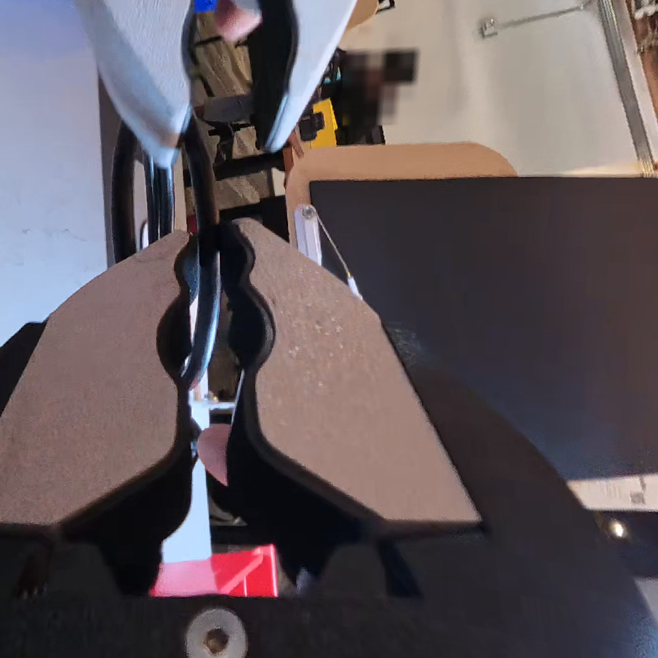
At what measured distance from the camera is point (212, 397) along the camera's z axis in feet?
1.858

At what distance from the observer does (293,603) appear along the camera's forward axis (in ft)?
0.183

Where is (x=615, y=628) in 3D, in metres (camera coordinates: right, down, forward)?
(0.027, 0.029, 0.065)

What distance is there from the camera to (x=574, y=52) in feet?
15.291

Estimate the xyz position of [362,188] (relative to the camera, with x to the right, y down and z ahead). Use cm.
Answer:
(2.4, -13.9, 52.1)

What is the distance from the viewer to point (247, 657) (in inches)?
2.04

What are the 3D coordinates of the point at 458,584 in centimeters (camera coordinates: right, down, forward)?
(1.2, 2.7, 6.5)

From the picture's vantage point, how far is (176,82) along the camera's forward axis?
0.116 meters

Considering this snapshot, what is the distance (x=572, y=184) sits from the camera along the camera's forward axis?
1.926ft

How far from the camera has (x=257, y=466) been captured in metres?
0.072

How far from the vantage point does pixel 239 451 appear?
0.080 m

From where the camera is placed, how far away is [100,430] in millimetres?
71
